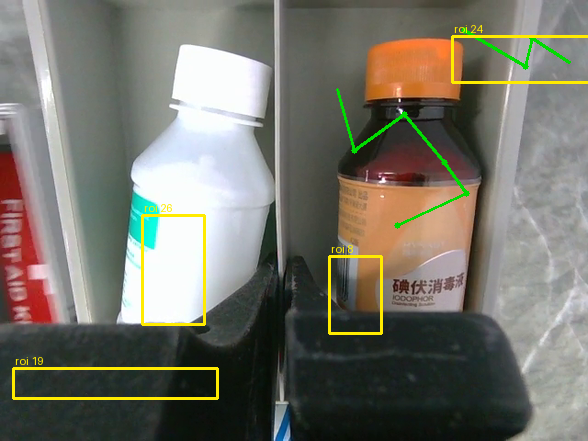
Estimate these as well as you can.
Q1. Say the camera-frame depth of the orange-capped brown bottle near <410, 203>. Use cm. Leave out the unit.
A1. 11.3

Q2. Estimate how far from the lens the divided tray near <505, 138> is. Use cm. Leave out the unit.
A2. 11.9

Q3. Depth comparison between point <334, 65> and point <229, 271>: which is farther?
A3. point <334, 65>

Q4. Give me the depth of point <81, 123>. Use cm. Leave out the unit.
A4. 11.6

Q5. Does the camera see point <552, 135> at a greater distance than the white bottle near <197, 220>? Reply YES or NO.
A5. YES

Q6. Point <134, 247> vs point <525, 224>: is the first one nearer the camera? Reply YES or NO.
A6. YES

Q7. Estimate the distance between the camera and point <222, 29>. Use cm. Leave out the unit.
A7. 13.8

